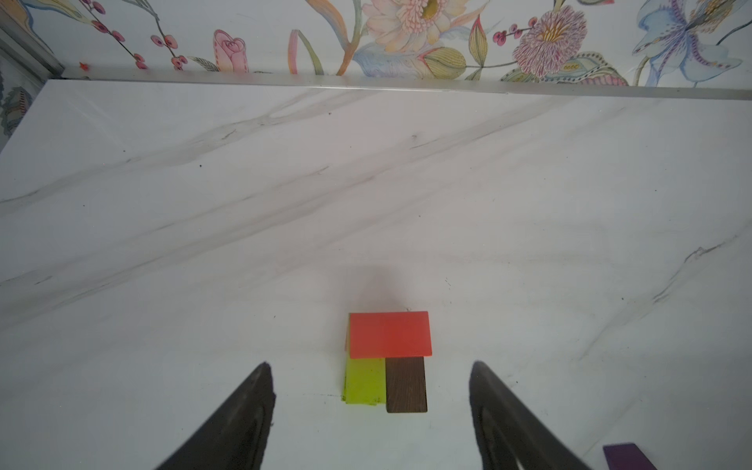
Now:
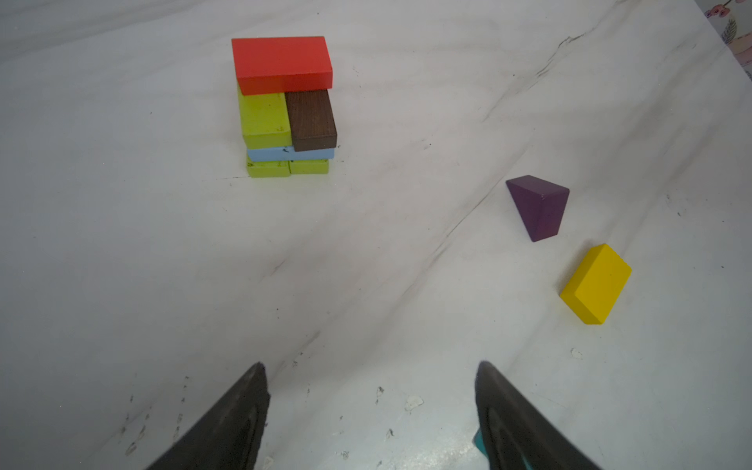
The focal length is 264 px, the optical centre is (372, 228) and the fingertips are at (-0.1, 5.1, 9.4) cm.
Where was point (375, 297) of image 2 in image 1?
out of view
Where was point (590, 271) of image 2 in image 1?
out of view
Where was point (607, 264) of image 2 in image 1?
out of view
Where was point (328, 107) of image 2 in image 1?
[422, 377]
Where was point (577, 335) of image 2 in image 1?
out of view
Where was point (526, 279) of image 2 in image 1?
out of view
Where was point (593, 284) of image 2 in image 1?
out of view
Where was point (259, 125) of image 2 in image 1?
[360, 394]
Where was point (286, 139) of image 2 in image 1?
[381, 403]
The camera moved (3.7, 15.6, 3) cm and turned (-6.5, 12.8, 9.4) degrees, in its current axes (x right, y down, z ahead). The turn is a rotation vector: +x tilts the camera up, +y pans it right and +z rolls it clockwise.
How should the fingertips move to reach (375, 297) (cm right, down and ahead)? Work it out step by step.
Match in image 1: out of view, so can't triangulate
Depth ≈ 19.6 cm
Right of the camera ≈ 0.2 cm
Down from the camera ≈ 4.8 cm
Offset = (right, down, depth) - fingertips = (0.2, 4.8, 19.6) - (-0.1, 5.1, 9.4) = (0.3, -0.3, 10.2) cm
Between the fingers? no
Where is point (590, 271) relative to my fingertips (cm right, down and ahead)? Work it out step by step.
Match in image 1: out of view, so can't triangulate
Depth ≈ 21.8 cm
Right of the camera ≈ 18.1 cm
Down from the camera ≈ 3.4 cm
Offset = (right, down, depth) - fingertips = (18.1, 3.4, 21.8) - (-0.1, 5.1, 9.4) = (18.2, -1.7, 12.4) cm
Between the fingers? no
